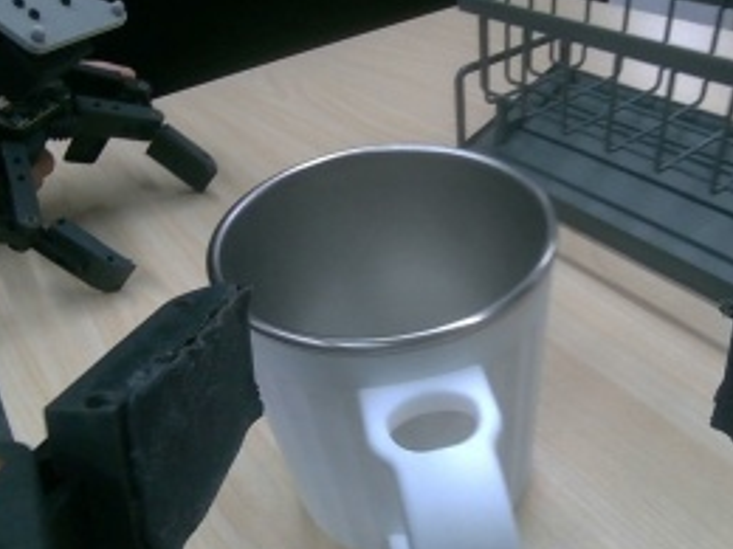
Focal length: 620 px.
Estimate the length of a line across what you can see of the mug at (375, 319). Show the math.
Real span ≈ 12.1 cm
Edge pixels: (352, 548), (393, 147)
Span in pixels = sqrt((393 - 352)^2 + (548 - 147)^2) = 403 px
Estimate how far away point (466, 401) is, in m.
0.13
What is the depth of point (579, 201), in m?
0.32
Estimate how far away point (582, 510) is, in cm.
20.1
